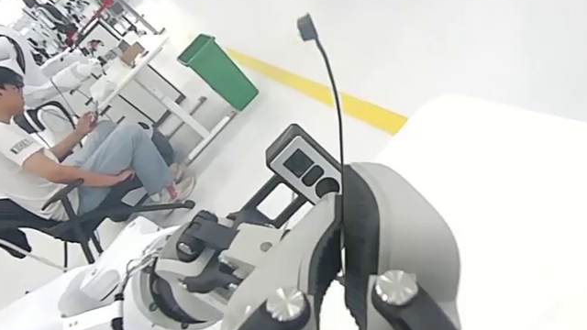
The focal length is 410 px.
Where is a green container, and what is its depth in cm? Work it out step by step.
Location: (204, 54)
Edge pixels: (190, 44), (253, 98)
Size in pixels = √((253 - 190)² + (98 - 44)²) = 83 px
True size ≈ 49.8 cm
Distance from the camera = focal length · true size / size in pixels = 410 · 49.8 / 83 = 246.0 cm
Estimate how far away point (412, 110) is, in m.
1.734
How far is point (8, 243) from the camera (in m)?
2.099
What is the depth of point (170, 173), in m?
2.408
